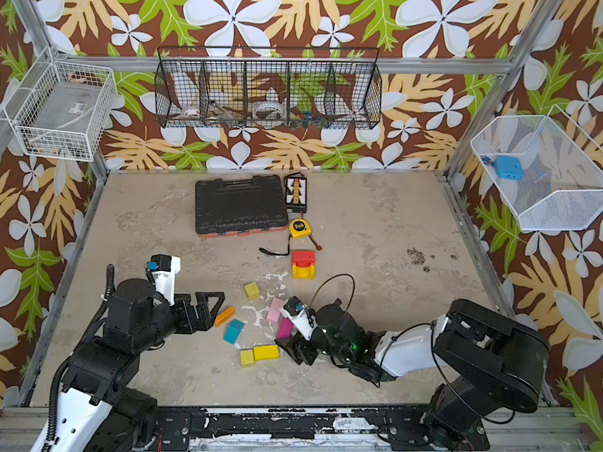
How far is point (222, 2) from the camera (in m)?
0.842
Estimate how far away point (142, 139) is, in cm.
116.5
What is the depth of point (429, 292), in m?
0.962
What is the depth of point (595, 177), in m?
0.711
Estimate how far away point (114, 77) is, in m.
0.942
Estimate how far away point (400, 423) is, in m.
0.766
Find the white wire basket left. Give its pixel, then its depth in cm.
(61, 109), 87.3 cm
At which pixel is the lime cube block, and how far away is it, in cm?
(251, 289), 93.5 cm
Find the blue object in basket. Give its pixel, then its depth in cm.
(507, 166), 87.7 cm
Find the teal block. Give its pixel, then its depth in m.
(234, 327), 0.878 m
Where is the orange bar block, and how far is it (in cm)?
(228, 314), 89.5 cm
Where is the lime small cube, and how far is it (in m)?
(247, 357), 0.835 m
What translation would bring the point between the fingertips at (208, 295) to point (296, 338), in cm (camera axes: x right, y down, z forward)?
18.4, 10.5, 4.8
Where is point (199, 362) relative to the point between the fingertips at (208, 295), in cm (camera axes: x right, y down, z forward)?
-3.7, 18.4, 11.0
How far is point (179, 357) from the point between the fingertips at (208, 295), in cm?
22.3
